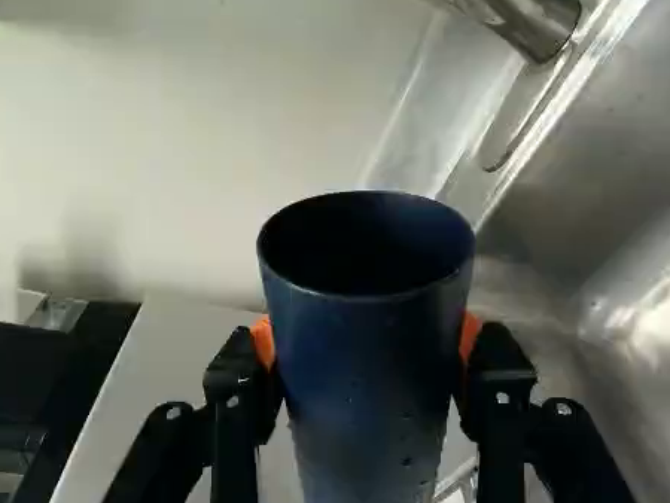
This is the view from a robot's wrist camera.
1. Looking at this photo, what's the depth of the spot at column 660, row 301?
337 millimeters
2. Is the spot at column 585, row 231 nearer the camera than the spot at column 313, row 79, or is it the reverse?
The spot at column 585, row 231
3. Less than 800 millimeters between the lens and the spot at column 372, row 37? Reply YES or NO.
YES
